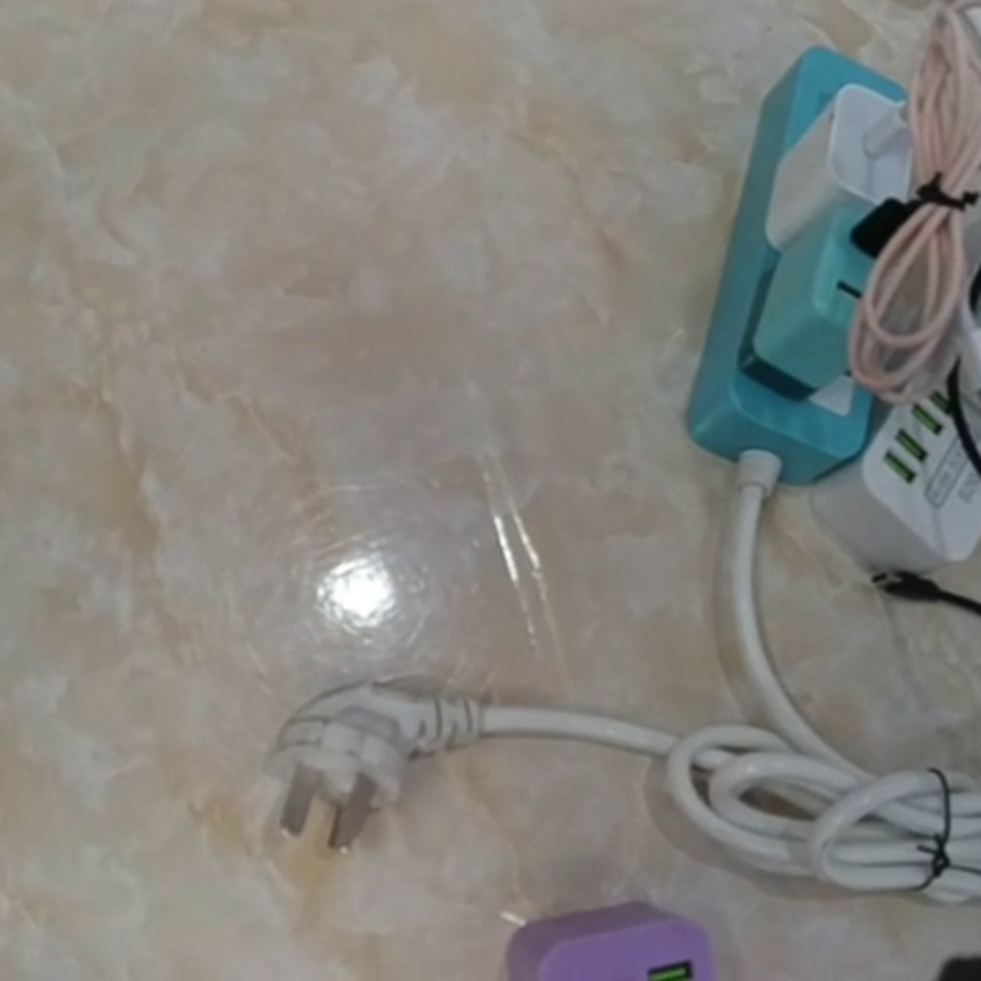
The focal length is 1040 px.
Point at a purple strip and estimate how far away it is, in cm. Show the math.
Pixel: (616, 947)
Opposite edges: (511, 941), (710, 941)
Apparent size = 710 - 511 = 199 px
Real size: about 5.4 cm
Distance from the camera = focal length * real size / apparent size = 1040 * 5.4 / 199 = 28.2 cm
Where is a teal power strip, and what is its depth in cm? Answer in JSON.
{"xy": [749, 419], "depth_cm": 30.8}
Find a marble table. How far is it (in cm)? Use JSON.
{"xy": [115, 409], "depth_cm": 29.7}
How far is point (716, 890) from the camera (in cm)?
29.7
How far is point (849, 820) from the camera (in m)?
0.266
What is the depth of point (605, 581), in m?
0.315
